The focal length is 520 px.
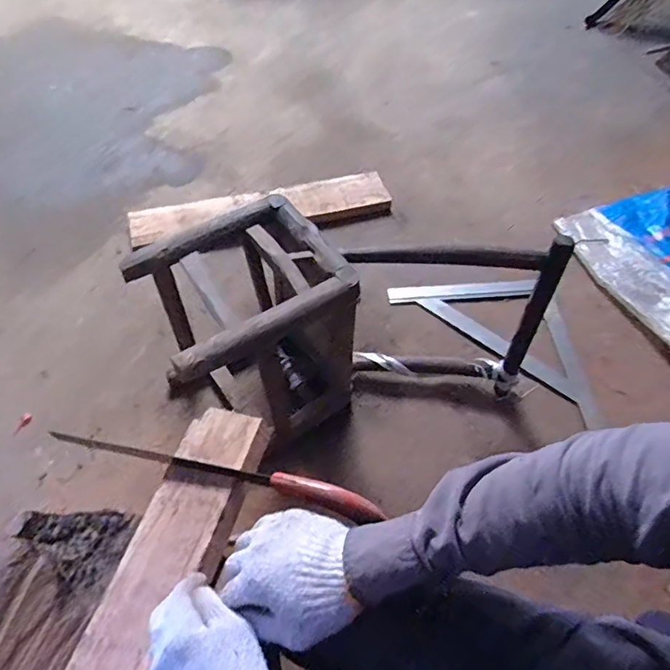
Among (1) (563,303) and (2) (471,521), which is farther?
(1) (563,303)

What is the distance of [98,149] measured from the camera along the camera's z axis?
153.8 cm

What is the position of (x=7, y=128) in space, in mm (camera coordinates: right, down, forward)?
(-949, -597, 1530)

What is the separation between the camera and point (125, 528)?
62.7cm

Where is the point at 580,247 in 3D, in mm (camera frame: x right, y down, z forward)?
(627, -224, 1348)

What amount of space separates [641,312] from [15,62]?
1871mm

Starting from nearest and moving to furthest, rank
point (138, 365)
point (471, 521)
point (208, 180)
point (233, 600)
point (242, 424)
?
point (471, 521)
point (233, 600)
point (242, 424)
point (138, 365)
point (208, 180)

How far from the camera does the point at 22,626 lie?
520 mm

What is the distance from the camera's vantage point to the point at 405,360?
3.650 feet

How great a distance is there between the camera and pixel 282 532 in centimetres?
46.8

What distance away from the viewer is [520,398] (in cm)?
109.8

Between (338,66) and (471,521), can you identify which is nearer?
(471,521)

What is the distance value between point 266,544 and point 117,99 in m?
1.559

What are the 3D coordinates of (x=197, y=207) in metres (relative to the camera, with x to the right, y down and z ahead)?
(-0.355, -0.328, 1.359)

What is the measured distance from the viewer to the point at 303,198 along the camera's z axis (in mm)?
1407

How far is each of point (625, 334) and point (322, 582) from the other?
1048 millimetres

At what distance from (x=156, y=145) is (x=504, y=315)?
1096 millimetres

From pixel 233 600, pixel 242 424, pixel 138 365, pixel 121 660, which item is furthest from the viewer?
pixel 138 365

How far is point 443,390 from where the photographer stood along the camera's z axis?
110.2 cm

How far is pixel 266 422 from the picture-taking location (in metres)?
0.990

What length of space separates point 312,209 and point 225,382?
550 mm

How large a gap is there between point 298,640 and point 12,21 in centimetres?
213.1

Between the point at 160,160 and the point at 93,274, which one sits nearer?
the point at 93,274
